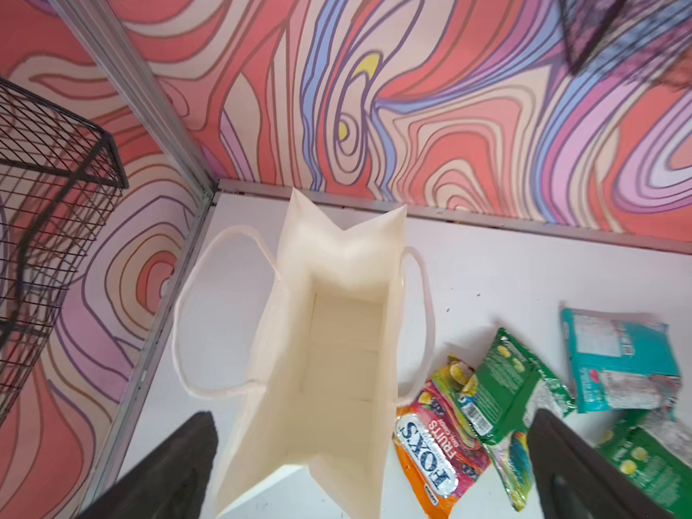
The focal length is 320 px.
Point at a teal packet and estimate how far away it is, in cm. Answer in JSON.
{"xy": [626, 373], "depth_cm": 43.4}
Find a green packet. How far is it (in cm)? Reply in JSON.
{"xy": [654, 451], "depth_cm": 39.3}
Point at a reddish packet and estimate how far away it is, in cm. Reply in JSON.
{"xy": [443, 459], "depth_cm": 38.9}
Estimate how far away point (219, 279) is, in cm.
51.4
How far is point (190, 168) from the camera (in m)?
0.551
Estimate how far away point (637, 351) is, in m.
0.444
